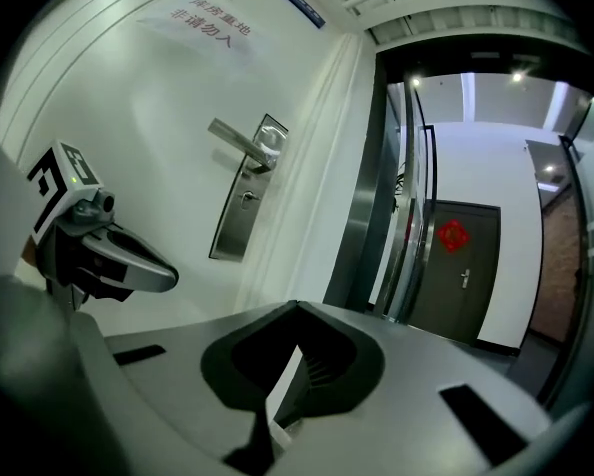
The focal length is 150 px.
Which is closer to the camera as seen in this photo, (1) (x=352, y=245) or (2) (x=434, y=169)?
(1) (x=352, y=245)

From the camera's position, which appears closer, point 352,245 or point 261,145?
point 261,145

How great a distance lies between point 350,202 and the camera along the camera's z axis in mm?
486

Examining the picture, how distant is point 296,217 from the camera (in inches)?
12.99

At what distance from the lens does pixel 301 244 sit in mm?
340

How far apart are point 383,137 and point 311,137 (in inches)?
14.10

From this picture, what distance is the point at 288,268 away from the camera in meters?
0.33

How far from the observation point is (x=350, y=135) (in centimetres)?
42.7

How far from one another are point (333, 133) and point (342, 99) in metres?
0.16

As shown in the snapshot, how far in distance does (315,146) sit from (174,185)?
31.6cm

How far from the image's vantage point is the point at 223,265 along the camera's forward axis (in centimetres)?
27.9

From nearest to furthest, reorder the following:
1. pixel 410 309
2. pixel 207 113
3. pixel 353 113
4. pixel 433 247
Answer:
pixel 207 113, pixel 353 113, pixel 410 309, pixel 433 247

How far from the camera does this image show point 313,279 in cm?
41.5

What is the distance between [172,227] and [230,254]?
0.380 feet

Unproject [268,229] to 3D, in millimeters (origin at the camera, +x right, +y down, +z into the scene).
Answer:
(-60, -18, 314)

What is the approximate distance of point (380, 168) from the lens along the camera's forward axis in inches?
18.27

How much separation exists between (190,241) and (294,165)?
0.874ft

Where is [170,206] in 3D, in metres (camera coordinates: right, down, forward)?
(-0.204, -0.049, 0.199)

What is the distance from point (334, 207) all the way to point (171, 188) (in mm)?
389

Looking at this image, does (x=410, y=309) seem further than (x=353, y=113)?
Yes

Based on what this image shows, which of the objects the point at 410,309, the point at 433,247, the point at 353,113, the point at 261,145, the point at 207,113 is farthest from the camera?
the point at 433,247

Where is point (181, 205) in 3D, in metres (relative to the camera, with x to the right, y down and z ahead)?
(-0.191, -0.052, 0.211)

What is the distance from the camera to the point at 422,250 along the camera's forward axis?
0.90m
